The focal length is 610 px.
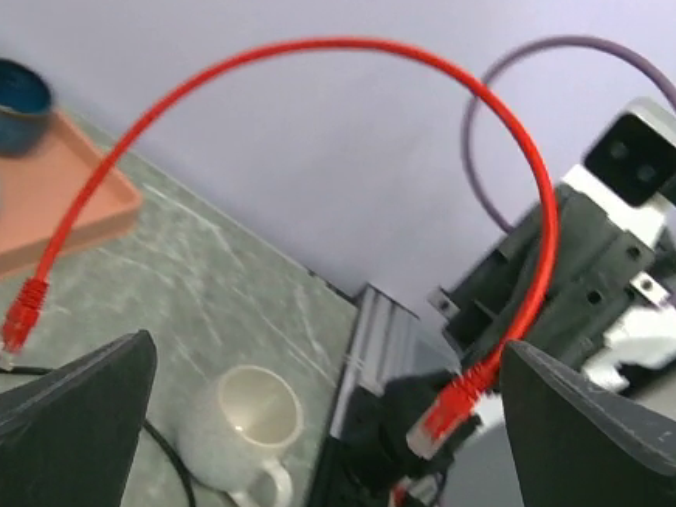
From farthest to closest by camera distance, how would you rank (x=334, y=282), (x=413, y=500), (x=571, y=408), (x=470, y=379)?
(x=334, y=282)
(x=413, y=500)
(x=470, y=379)
(x=571, y=408)

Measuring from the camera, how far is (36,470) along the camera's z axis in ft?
0.31

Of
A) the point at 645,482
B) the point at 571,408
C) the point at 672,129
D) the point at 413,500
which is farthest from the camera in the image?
the point at 413,500

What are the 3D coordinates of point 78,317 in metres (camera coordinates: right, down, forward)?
(-0.239, 0.059, 0.558)

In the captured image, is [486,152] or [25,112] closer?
[25,112]

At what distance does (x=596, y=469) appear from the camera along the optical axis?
8.9cm

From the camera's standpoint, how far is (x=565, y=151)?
2.338ft

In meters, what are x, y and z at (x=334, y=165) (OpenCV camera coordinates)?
(-0.005, -0.110, 0.768)

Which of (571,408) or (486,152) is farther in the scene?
(486,152)

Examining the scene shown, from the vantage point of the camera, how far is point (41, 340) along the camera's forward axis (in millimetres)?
521

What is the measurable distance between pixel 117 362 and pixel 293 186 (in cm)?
67.7

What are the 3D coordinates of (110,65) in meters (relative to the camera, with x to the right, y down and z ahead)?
(-0.276, -0.227, 0.748)

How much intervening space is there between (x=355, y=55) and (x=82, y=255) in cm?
36.2

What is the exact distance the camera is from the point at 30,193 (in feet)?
1.97

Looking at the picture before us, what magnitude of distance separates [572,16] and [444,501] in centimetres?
54.1

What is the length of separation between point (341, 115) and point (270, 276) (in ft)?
0.70

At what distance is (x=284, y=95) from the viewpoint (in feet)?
2.39

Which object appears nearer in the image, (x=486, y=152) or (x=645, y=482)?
(x=645, y=482)

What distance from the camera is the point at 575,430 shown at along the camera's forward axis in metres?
0.10

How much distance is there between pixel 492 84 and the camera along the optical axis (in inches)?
27.00

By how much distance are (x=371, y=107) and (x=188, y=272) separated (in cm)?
28.4

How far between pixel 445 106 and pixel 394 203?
0.14 meters

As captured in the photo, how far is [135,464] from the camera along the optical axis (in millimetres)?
495
